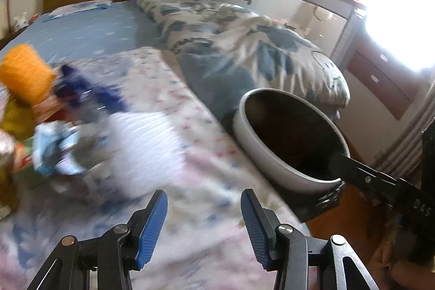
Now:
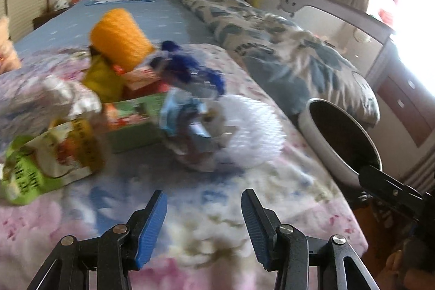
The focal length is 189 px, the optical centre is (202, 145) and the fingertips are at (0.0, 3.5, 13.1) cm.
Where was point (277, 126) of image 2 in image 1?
[170, 142]
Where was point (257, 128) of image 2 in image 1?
[134, 151]
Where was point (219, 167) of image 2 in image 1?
[109, 197]
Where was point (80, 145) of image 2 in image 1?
out of view
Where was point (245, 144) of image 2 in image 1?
[124, 171]
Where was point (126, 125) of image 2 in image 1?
[26, 164]
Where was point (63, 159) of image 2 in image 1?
out of view
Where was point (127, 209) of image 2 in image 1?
[37, 244]
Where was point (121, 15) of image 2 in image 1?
[18, 54]
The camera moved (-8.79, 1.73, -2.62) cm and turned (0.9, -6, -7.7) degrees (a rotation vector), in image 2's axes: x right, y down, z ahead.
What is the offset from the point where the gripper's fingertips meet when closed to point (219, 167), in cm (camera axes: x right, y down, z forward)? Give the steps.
Match in image 1: (109, 197)
Lens distortion: too large to triangulate
Estimated depth ≈ 18.0 cm
Right of the camera = (x - centre x) · depth / focal length = (219 - 202) · 18.0 / 189 = 1.6 cm
Down from the camera = (y - centre y) · depth / focal length = (167 - 145) · 18.0 / 189 = 2.1 cm
From the fingertips = (right, down, depth) - fingertips = (1.6, 2.1, 18.0) - (0.0, 3.5, 13.1) = (1.6, -1.4, 4.9) cm
Would the fingertips close on that exact spot? no
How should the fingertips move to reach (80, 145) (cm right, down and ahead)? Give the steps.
Match in image 1: out of view, so can't triangulate
Estimated depth ≈ 14.1 cm
Right of the camera ≈ -10.7 cm
Down from the camera ≈ 0.0 cm
From the fingertips = (right, down, depth) - fingertips = (-10.7, 0.0, 14.1) - (0.0, 3.5, 13.1) = (-10.7, -3.5, 1.0) cm
Would the fingertips close on that exact spot? no
